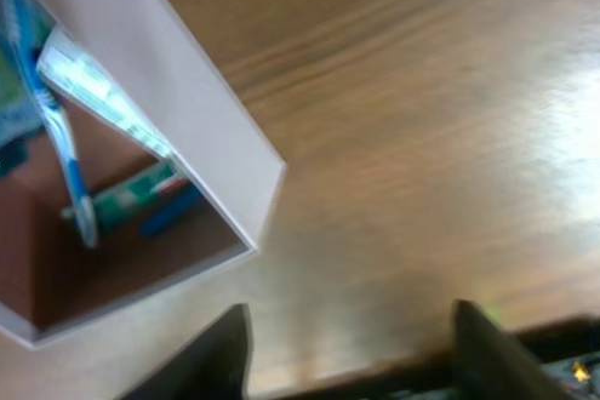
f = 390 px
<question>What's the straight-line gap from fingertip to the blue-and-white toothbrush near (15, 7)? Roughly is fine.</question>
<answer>9 inches</answer>
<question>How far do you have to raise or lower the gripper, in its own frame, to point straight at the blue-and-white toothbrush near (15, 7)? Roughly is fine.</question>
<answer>up by 3 inches</answer>
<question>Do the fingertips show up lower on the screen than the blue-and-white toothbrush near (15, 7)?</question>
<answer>yes</answer>
